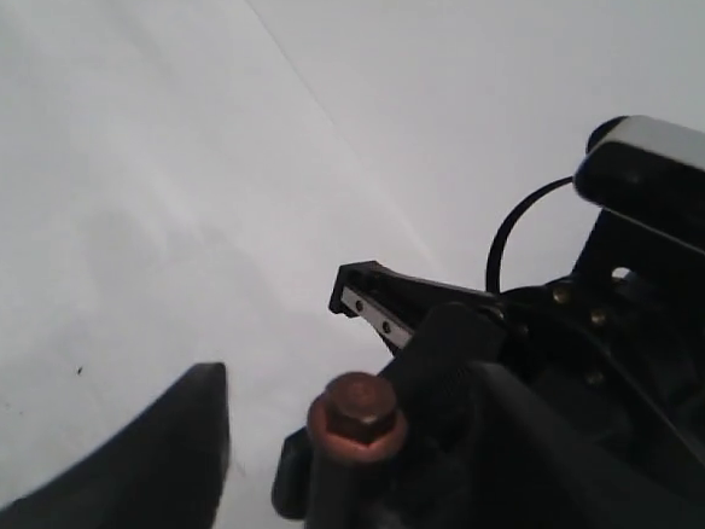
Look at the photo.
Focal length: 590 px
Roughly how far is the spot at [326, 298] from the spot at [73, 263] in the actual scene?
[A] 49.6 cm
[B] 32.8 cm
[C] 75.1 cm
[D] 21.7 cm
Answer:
D
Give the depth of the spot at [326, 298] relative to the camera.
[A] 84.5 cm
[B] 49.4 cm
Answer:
B
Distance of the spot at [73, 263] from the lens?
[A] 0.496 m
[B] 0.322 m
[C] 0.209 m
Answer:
B
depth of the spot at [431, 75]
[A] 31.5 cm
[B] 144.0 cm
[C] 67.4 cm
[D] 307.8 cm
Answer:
C
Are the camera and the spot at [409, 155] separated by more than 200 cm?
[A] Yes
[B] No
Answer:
B
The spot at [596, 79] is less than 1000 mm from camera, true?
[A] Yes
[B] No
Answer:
A
